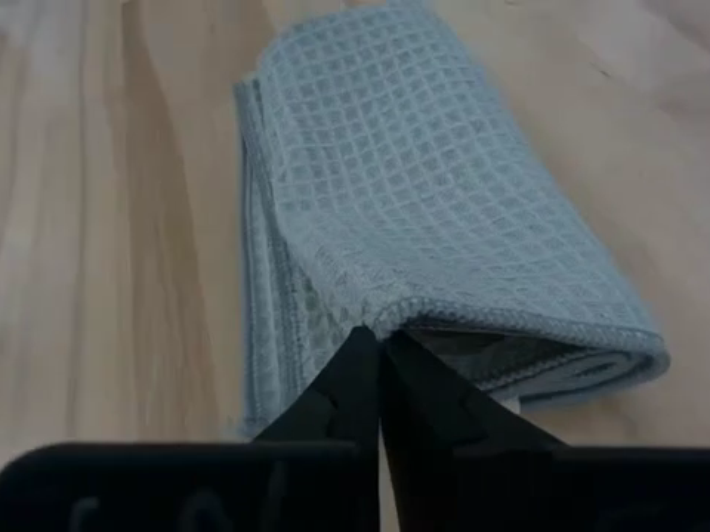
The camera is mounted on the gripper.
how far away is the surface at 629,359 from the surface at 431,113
Approx. 113 millimetres
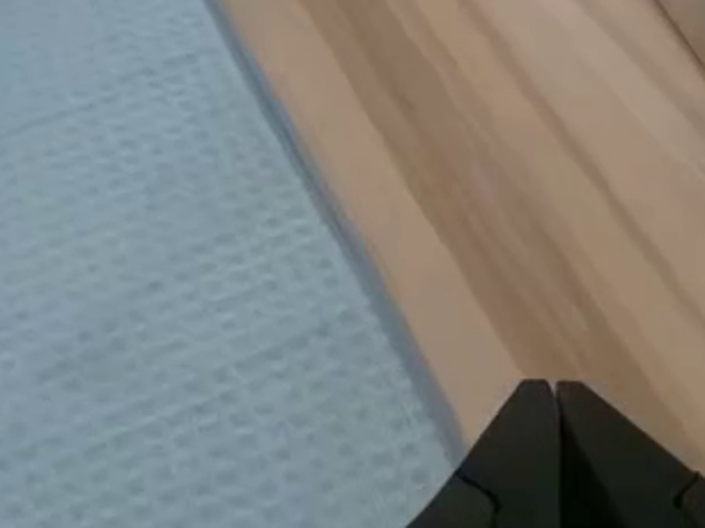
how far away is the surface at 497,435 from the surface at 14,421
Approx. 170 millimetres
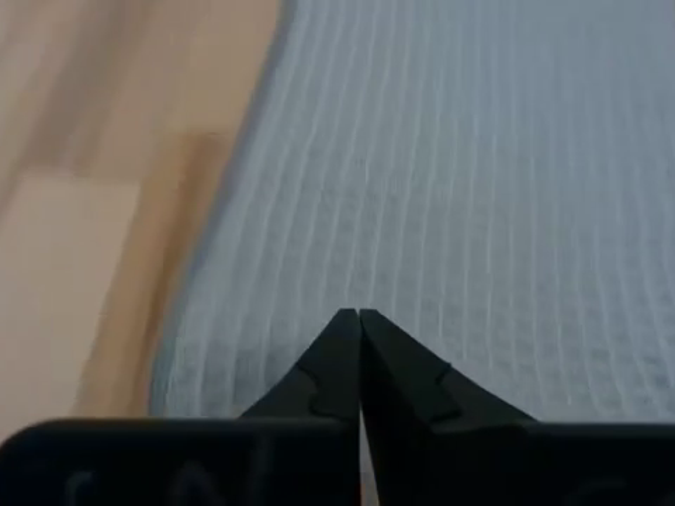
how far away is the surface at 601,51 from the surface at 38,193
Approx. 239 millimetres
